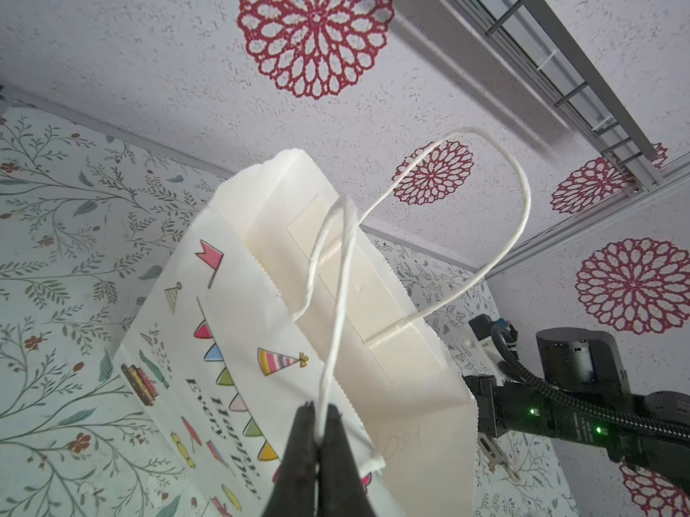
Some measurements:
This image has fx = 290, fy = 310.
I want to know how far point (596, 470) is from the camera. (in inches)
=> 28.3 in
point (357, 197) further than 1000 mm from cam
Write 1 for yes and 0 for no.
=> 0
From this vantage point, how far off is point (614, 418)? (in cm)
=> 33.0 cm
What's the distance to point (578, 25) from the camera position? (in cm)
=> 45.2 cm
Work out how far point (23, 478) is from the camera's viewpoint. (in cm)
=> 22.4 cm
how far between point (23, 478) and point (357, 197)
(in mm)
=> 628 mm
